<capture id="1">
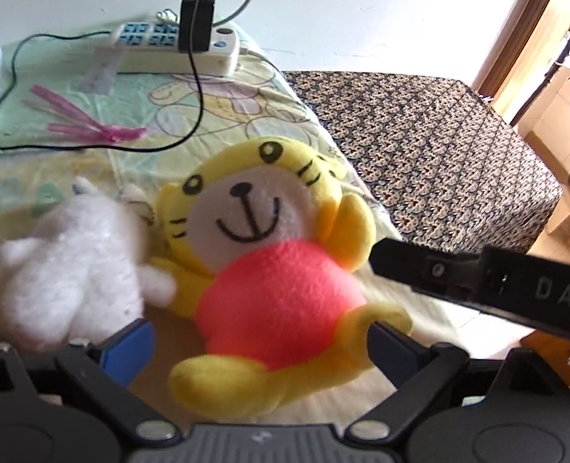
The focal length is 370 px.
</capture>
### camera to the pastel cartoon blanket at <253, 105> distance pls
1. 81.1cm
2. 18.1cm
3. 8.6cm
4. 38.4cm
4

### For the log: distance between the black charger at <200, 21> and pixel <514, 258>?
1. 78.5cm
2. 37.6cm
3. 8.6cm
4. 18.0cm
2

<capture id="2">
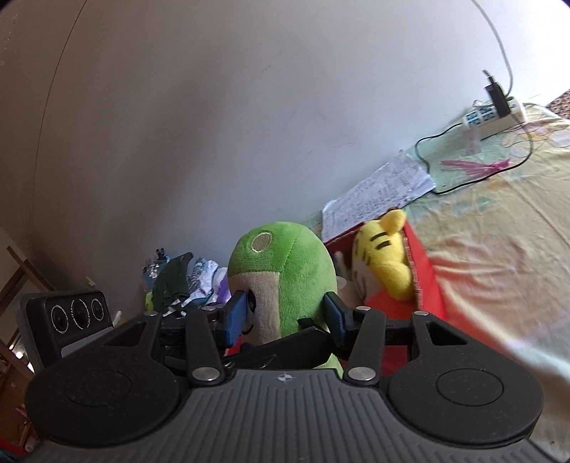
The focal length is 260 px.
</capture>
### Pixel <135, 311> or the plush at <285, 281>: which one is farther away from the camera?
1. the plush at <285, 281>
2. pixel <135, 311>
2

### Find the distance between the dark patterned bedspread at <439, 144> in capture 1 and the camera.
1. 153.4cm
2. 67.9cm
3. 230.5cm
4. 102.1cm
2

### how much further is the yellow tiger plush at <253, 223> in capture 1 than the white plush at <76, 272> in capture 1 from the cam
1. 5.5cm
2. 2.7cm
1

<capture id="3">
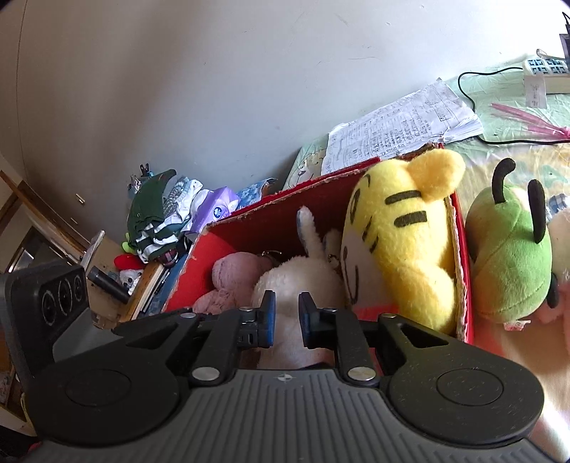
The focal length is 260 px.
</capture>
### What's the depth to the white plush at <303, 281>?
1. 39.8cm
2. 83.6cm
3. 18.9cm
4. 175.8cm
3

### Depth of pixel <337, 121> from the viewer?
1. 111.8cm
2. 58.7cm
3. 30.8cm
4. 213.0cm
2

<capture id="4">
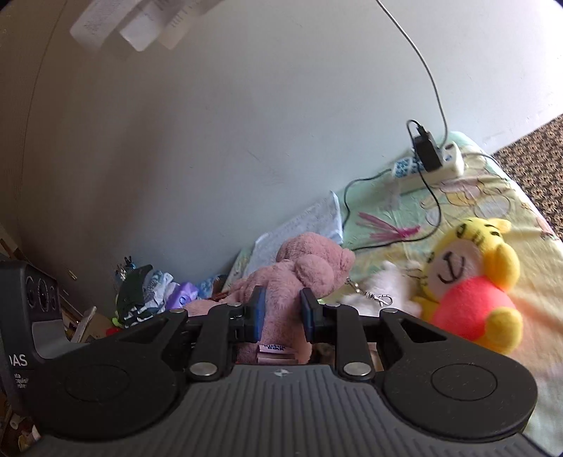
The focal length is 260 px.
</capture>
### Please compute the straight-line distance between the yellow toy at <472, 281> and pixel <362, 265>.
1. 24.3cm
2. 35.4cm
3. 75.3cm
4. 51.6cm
1

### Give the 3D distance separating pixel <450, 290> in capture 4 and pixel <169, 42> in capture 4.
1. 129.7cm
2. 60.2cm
2

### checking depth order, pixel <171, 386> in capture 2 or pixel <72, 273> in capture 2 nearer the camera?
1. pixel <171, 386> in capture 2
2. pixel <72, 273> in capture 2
1

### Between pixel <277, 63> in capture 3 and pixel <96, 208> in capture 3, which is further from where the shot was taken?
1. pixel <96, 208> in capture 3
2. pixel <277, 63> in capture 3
1

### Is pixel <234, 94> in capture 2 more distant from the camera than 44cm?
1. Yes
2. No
1

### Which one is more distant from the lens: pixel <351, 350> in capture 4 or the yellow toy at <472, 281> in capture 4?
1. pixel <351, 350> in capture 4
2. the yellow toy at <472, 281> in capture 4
2

